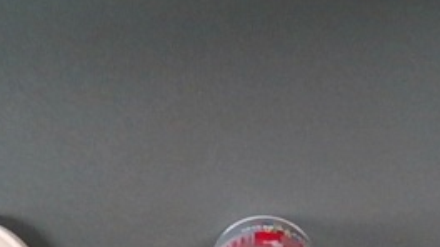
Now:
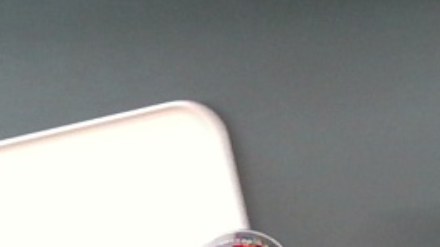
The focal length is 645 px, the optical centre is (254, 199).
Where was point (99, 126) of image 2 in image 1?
out of view
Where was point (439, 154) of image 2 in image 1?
out of view
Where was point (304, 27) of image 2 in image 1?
[167, 91]
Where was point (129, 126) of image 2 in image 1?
out of view
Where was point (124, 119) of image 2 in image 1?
out of view
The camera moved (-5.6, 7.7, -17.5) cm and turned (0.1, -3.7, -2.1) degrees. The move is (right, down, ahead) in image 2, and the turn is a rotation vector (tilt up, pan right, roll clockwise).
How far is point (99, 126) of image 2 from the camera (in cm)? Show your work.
In image 1: out of view, so can't triangulate
Depth ≈ 49.0 cm
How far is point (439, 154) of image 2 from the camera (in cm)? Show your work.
In image 1: out of view, so can't triangulate
Depth ≈ 47.9 cm
